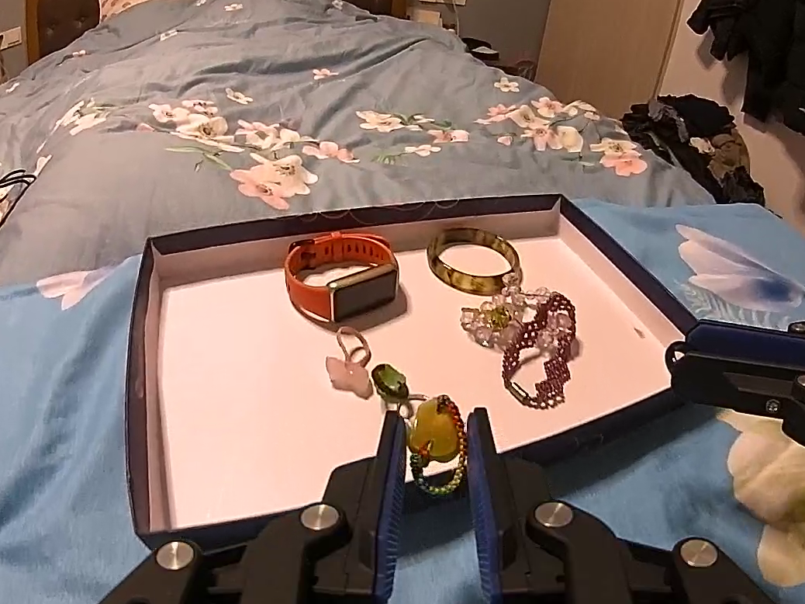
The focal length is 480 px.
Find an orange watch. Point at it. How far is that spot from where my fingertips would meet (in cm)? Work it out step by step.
Where the fingertips would meet: pixel (431, 427), depth ≈ 13.1 cm
Orange watch: pixel (370, 288), depth ≈ 25.7 cm
Ahead = object depth - fingertip depth = 25.7 - 13.1 = 12.6 cm
Right of the fingertips ≈ -3.3 cm
Down from the fingertips ≈ -4.3 cm
Total distance = √(ahead² + right² + down²) = √(12.6² + (-3.3)² + (-4.3)²) = 13.7 cm
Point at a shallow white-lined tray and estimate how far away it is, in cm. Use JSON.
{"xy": [249, 425], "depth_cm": 20.0}
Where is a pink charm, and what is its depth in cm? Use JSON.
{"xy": [348, 372], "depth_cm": 22.3}
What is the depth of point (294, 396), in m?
0.217
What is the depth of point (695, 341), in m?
0.166
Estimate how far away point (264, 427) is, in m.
0.200
